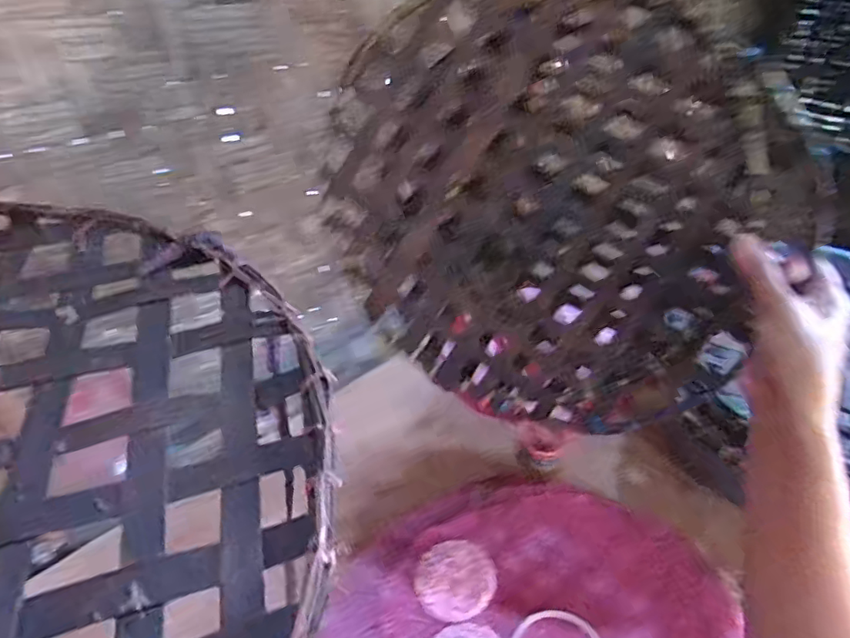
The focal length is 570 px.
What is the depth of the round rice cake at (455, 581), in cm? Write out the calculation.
Endpoints: (412, 581), (497, 581)
Physical size ≈ 8.8 cm
Size in the image = 497 - 412 = 85 px
Depth = focal length × physical size / size in the image = 570 × 8.8 / 85 = 59.0 cm
